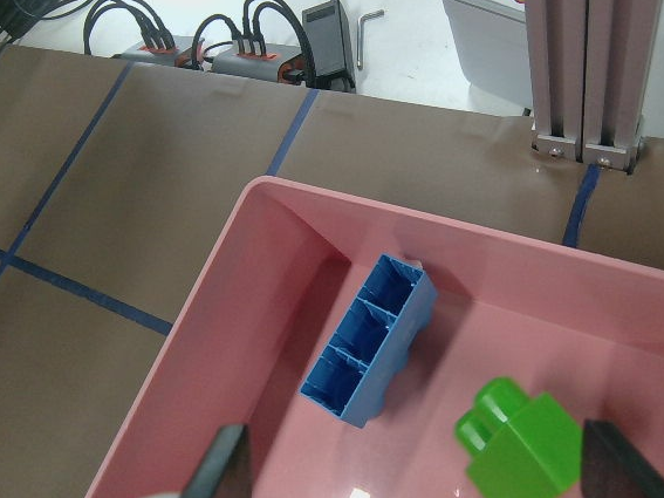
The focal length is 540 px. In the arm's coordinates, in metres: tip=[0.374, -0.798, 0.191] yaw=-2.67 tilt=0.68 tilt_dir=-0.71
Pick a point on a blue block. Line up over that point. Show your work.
Blue block: at (365, 352)
Where the gripper would land: (485, 480)
Offset right in the picture ≈ -0.063 m
Offset up in the picture ≈ 0.075 m
Picture right, in the arm's axes = (cos(yaw), sin(yaw)) = (cos(-2.67), sin(-2.67)) = (-0.891, -0.454)
Picture up, in the arm's axes = (-sin(yaw), cos(yaw)) = (0.454, -0.891)
Move = offset right × picture right + offset up × picture up = -0.063 × (-0.891, -0.454) + 0.075 × (0.454, -0.891) = (0.090, -0.038) m
Goal = tip + move = (0.374, -0.798) + (0.090, -0.038) = (0.464, -0.836) m
Distance to move = √(0.090² + (-0.038)²) = 0.098 m
Lined up before moving (within 0.02 m)? 0.098 ≥ 0.02, so no
